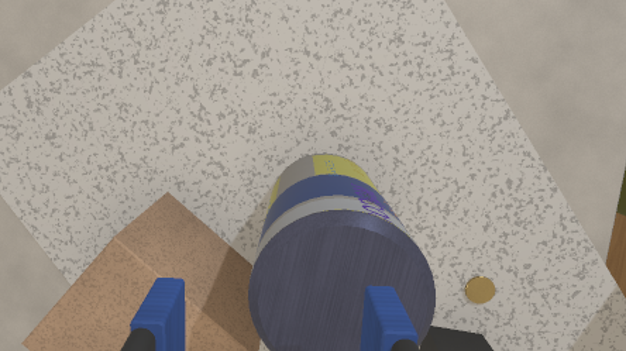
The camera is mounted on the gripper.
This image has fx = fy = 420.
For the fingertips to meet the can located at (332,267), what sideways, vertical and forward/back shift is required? right by 1.9 centimeters, up by 0.2 centimeters, forward by 2.8 centimeters
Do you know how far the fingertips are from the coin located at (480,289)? 20.3 centimeters
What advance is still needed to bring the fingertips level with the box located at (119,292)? 7.3 centimeters
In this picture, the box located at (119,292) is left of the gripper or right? left
